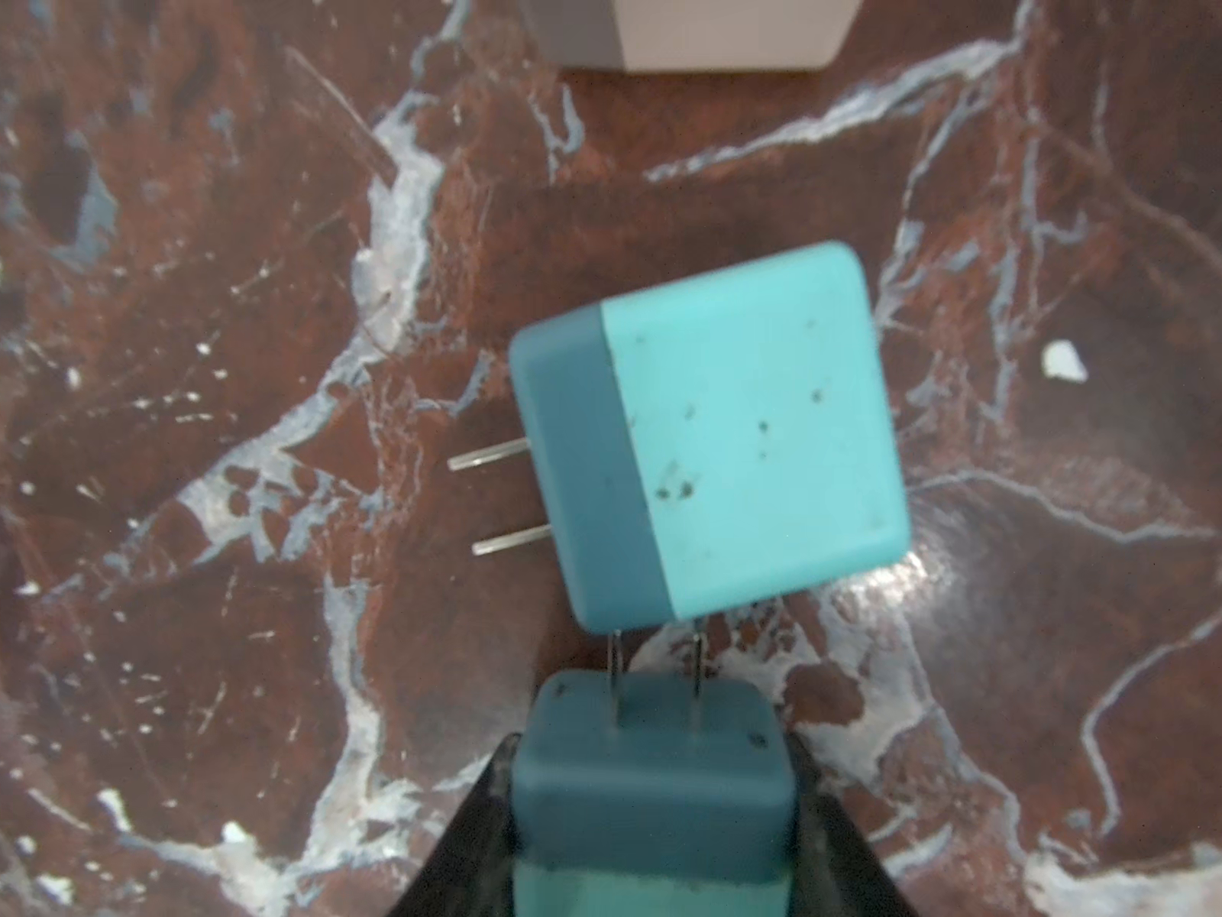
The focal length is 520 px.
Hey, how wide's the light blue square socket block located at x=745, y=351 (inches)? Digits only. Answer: 1.3
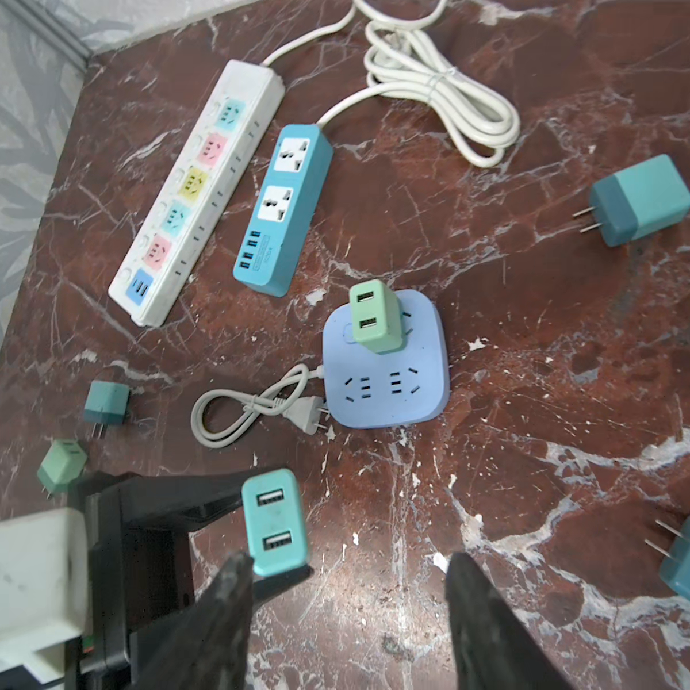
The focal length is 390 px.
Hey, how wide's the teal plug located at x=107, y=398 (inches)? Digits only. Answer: 1.8
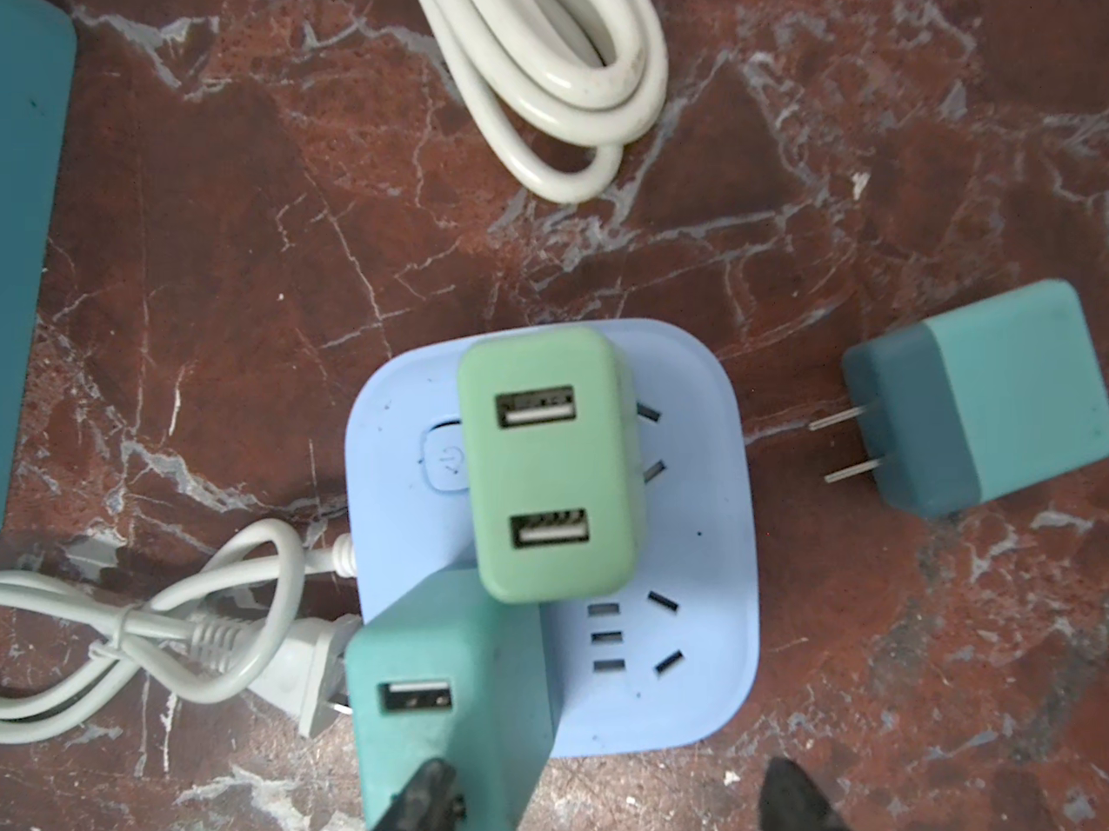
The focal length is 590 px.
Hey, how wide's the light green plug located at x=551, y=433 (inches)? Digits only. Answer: 1.1
